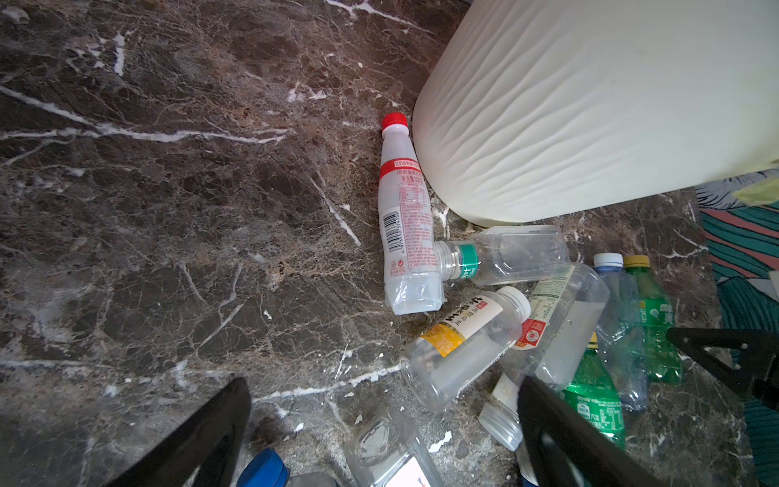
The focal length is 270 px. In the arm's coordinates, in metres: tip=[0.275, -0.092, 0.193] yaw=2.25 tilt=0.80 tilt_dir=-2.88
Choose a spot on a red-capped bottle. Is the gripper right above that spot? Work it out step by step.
Red-capped bottle: pixel (404, 219)
Where the gripper would land: (309, 340)
Gap right in the picture ≈ 0.073 m
Gap up in the picture ≈ 0.103 m
Picture right, in the arm's axes = (cos(yaw), sin(yaw)) = (cos(2.25), sin(2.25)) = (-0.628, 0.778)
Picture up, in the arm's axes = (-sin(yaw), cos(yaw)) = (-0.778, -0.628)
Move = gap right × picture right + gap up × picture up = 0.073 × (-0.628, 0.778) + 0.103 × (-0.778, -0.628) = (-0.126, -0.008) m
New position = tip + move = (0.275, -0.092) + (-0.126, -0.008) = (0.149, -0.100) m
Length of the move = √((-0.126)² + (-0.008)²) = 0.126 m
Lined up (within 0.02 m)? 0.126 ≥ 0.02, so no
